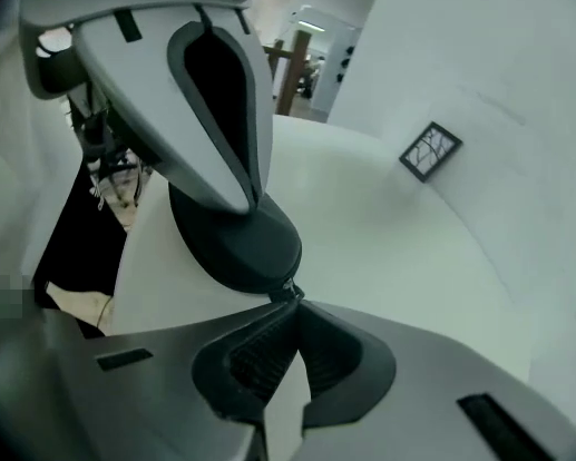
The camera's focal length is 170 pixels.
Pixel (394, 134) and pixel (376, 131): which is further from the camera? pixel (376, 131)
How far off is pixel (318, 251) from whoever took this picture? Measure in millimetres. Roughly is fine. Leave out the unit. 178
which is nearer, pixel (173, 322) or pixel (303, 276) pixel (173, 322)
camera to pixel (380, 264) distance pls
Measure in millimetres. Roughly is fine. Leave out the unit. 183
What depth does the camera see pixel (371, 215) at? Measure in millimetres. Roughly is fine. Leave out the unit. 235
